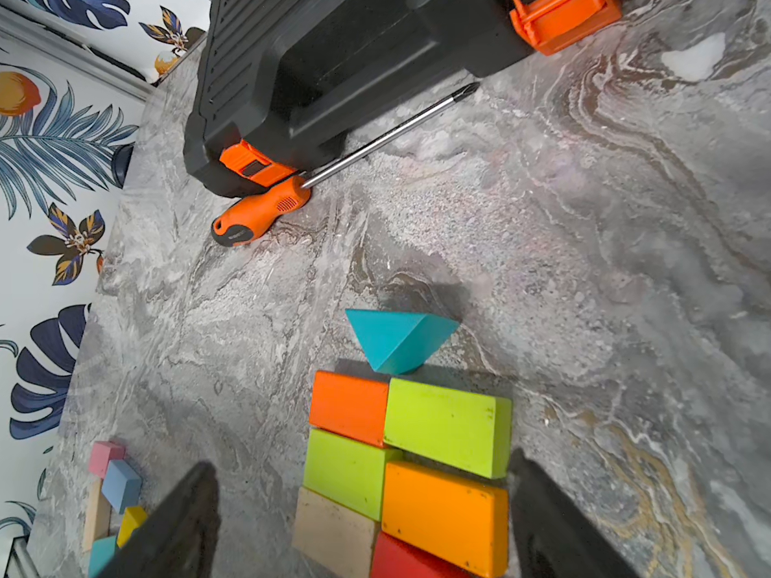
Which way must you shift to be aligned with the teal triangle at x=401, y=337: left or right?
The answer is right.
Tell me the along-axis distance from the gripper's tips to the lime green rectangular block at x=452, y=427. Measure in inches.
3.0in more.
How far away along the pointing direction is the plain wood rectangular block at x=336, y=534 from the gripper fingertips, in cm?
7.5cm ahead.
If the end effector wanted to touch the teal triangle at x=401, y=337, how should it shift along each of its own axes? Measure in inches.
Using the gripper's own axes, the move from the fingertips to the teal triangle at x=401, y=337 is 0.6in to the right, 1.8in down and 4.2in forward.
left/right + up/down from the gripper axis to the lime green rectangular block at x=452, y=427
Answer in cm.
It's 3.8cm to the right and 7.0cm down in the gripper's frame.
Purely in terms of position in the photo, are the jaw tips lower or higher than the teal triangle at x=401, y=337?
The jaw tips are lower in the photo.
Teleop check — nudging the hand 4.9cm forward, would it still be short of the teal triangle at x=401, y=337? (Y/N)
Y
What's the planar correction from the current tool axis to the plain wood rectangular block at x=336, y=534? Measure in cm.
To center the plain wood rectangular block at x=336, y=534 on the tool axis, the gripper moves 1.7cm to the left and 14.1cm down.
